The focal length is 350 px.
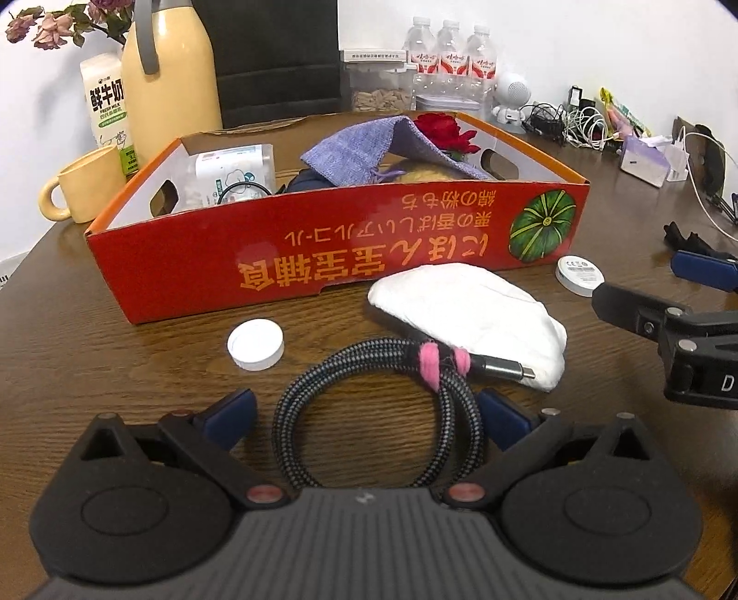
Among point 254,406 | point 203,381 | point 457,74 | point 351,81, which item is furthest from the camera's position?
point 457,74

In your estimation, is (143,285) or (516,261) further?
(516,261)

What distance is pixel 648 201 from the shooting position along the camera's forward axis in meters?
0.39

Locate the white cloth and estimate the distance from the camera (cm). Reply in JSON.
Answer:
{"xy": [466, 309], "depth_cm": 17.4}

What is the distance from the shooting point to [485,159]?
0.32 meters

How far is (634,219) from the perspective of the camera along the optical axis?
0.33 m

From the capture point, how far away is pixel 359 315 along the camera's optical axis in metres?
0.20

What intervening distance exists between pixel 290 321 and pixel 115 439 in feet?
0.43

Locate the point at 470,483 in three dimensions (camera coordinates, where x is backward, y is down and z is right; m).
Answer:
(-0.063, 0.036, 0.021)

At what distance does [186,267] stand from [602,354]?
250 millimetres

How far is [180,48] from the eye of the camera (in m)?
0.29

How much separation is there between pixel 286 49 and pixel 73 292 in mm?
462

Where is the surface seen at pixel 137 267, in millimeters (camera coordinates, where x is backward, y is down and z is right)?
(-162, -23, -129)

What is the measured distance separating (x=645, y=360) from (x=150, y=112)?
565mm

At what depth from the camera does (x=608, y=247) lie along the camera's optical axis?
27.1 centimetres

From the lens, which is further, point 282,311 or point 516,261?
point 516,261

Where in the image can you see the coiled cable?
(378, 416)

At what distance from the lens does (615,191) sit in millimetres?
396

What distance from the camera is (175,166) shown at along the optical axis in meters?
0.28
